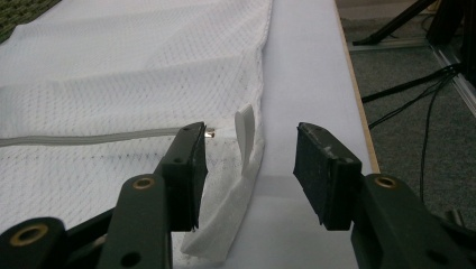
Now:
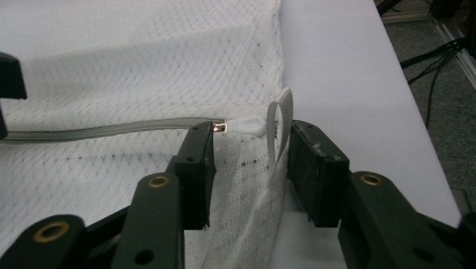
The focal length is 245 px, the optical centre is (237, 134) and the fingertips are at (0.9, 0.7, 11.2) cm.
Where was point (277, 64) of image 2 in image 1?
[258, 87]
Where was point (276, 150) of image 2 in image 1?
[252, 152]
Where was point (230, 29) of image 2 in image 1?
[224, 59]
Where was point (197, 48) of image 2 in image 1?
[197, 73]
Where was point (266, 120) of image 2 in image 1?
[235, 126]
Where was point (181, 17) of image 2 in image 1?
[186, 48]
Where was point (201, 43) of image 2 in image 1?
[200, 69]
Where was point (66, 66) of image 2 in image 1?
[92, 85]
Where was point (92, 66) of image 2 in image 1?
[113, 86]
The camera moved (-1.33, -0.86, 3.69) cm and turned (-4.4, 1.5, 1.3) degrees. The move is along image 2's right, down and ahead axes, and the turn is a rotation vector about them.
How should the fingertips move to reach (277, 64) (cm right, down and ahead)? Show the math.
Same point in image 1: (258, 87)
Lens distortion: small
Without the rotation = (258, 87) rotated by (4.4, -1.5, -1.3) degrees = (251, 67)
Parallax in x = 251 - 277 = -26 px
Pixels from centre = 251 - 237 = 14 px
Depth = (focal length * move right - pixels from centre * move ahead) / parallax = (245 * (-1.33) - 14 * 3.69) / (-26) = (-325.85 - 51.66) / (-26) = -377.51 / (-26) = 14.5 cm
Right of the camera = (x - centre x) * depth / focal length = (277 - 237) * 14.5 / 245 = 2.4 cm
Down from the camera = (y - centre y) * depth / focal length = (64 - 134) * 14.5 / 245 = -4.1 cm
From the fingertips = (right, down, depth) - fingertips = (2.4, -4.1, 14.5) - (0.9, 0.7, 11.2) = (1.5, -4.8, 3.3) cm
Between the fingers? no
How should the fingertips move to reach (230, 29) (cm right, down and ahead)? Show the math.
Same point in image 1: (224, 59)
Lens distortion: small
Without the rotation = (224, 59) rotated by (4.4, -1.5, -1.3) degrees = (215, 38)
Parallax in x = 215 - 230 = -15 px
Pixels from centre = 215 - 237 = -22 px
Depth = (focal length * move right - pixels from centre * move ahead) / parallax = (245 * (-1.33) - (-22) * 3.69) / (-15) = (-325.85 - (-81.18)) / (-15) = -244.67 / (-15) = 16.3 cm
Right of the camera = (x - centre x) * depth / focal length = (230 - 237) * 16.3 / 245 = -0.5 cm
Down from the camera = (y - centre y) * depth / focal length = (29 - 134) * 16.3 / 245 = -7.0 cm
From the fingertips = (right, down, depth) - fingertips = (-0.5, -7.0, 16.3) - (0.9, 0.7, 11.2) = (-1.4, -7.7, 5.1) cm
Between the fingers? no
